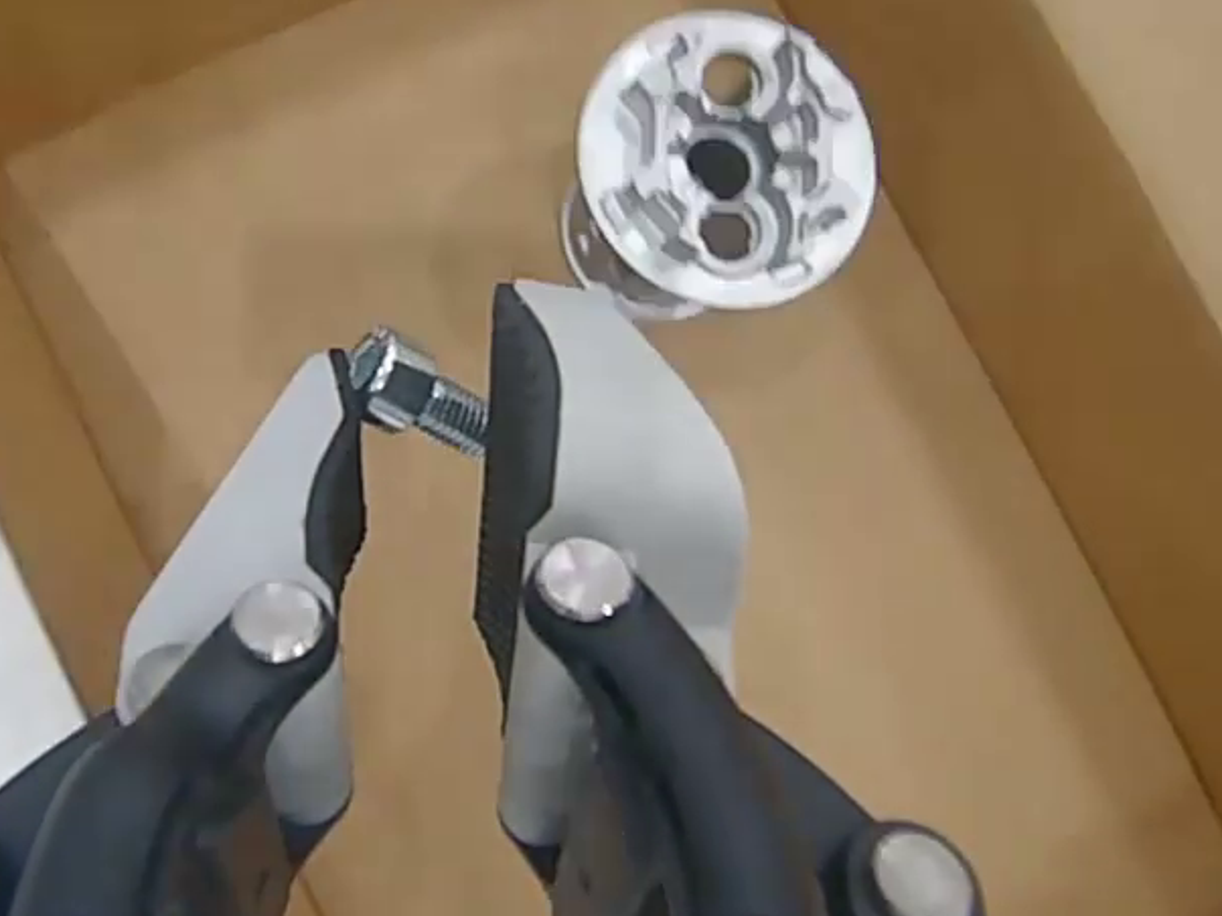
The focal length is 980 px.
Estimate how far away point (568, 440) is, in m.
0.100
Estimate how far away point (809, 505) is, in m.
0.235
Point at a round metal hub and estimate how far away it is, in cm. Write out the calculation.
Position in the image: (722, 148)
Opposite edges: (699, 13), (732, 309)
Span in pixels = √((732 - 699)² + (309 - 13)²) = 298 px
Physical span ≈ 5.7 cm
Distance from the camera = focal length × physical span / span in pixels = 980 × 5.7 / 298 = 18.7 cm
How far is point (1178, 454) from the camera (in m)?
0.199
